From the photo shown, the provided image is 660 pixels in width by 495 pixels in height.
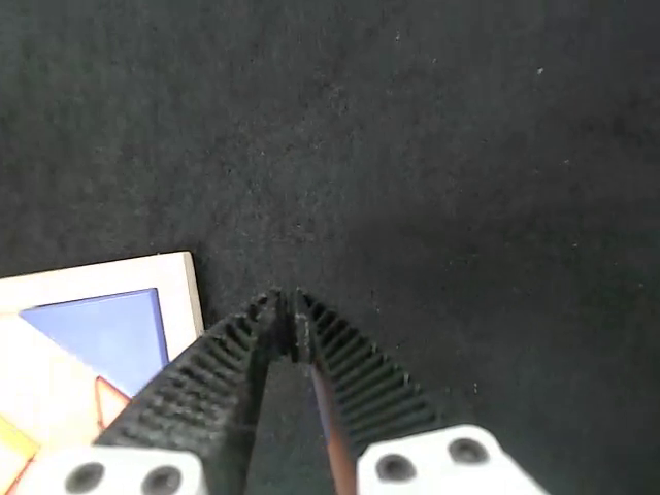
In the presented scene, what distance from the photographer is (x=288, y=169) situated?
0.518 feet

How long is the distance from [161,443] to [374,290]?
0.296ft

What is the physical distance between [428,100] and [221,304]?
97mm

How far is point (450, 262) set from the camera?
155 millimetres

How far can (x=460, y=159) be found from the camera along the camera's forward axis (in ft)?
0.507

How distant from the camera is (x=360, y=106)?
0.157m

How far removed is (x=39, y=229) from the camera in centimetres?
16.2

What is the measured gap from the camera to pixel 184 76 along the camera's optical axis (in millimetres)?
160

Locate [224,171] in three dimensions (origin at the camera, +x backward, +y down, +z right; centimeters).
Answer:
(-15.9, -2.3, -3.4)

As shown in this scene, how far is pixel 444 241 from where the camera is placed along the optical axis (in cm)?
15.5

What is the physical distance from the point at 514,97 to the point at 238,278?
10.9 centimetres

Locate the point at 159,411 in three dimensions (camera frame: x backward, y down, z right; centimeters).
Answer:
(-8.6, 3.1, -3.0)

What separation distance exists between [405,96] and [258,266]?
75mm

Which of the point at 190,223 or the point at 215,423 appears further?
the point at 190,223

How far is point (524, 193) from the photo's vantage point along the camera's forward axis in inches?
6.04

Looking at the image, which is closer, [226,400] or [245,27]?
[226,400]

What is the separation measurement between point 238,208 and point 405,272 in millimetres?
60

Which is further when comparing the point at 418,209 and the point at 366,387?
the point at 418,209

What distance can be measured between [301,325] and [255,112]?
0.256 feet

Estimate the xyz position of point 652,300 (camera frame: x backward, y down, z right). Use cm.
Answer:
(-15.1, 1.9, 10.6)

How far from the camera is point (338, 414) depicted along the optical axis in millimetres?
89
